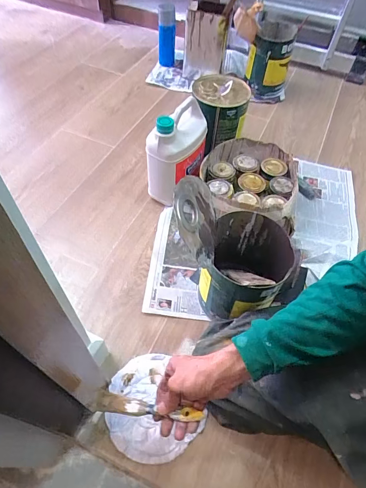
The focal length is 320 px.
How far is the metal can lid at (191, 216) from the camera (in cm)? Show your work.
Edge pixels: (187, 175), (204, 267)
Real size across the line of sight ≈ 15.7 cm
Size in pixels = sqrt((204 - 187)^2 + (267 - 175)^2) = 94 px
Distance from the camera = focal length * real size / size in pixels = 320 * 15.7 / 94 = 53.4 cm
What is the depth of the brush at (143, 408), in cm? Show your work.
Edge pixels: (96, 399), (200, 420)
Real size across the line of sight ≈ 15.7 cm
Size in pixels = sqrt((200 - 96)^2 + (420 - 399)^2) = 106 px
Distance from the camera = focal length * real size / size in pixels = 320 * 15.7 / 106 = 47.4 cm
